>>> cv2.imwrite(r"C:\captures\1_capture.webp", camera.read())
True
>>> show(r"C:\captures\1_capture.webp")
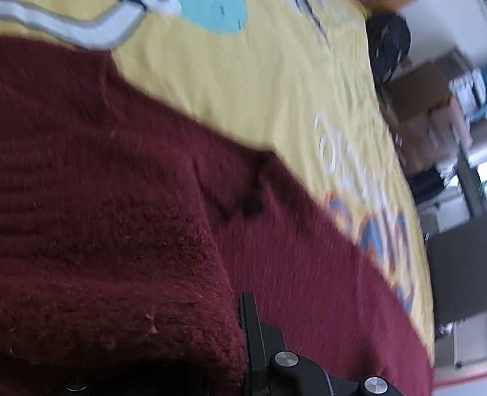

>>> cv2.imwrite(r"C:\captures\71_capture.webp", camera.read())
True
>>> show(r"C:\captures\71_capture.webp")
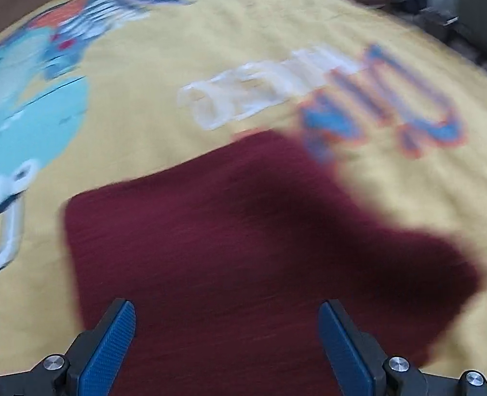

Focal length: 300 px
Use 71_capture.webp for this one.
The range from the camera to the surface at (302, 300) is 192 mm.
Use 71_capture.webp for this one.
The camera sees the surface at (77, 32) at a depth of 759 mm.
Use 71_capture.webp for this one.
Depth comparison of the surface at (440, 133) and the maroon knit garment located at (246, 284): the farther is the surface at (440, 133).
